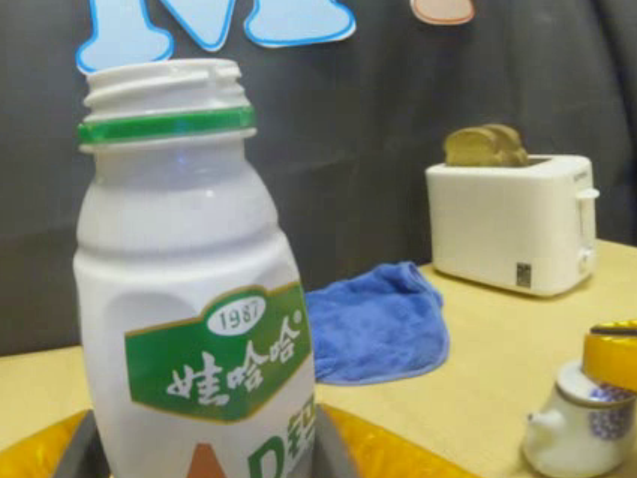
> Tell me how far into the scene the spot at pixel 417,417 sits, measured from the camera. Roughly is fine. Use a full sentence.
The spot at pixel 417,417 lies at roughly 15 inches from the camera.
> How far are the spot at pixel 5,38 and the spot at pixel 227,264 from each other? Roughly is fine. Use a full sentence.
The 3D distance between the spot at pixel 5,38 and the spot at pixel 227,264 comes to 24 inches.
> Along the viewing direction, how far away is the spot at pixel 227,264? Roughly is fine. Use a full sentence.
In camera coordinates, the spot at pixel 227,264 has a depth of 4 inches.
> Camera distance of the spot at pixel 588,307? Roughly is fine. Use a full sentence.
The spot at pixel 588,307 lies at roughly 20 inches from the camera.
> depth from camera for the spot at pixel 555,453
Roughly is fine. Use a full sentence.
In this image, the depth of the spot at pixel 555,453 is roughly 10 inches.
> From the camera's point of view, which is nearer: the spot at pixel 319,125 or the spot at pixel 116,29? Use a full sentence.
Of the spot at pixel 319,125 and the spot at pixel 116,29, the one in front from the camera's view is the spot at pixel 116,29.
